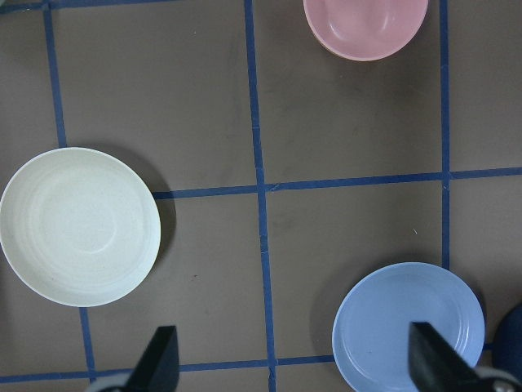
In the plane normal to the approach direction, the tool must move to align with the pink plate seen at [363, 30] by 10.9 cm to the right and 23.0 cm up.
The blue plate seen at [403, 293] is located 39.1 cm from the end effector's fingertips.
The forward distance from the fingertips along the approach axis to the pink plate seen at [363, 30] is 31.9 cm.
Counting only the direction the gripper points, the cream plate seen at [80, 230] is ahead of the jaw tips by 32.7 cm.
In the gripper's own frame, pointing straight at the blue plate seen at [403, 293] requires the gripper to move down.
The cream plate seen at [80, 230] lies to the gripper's left.
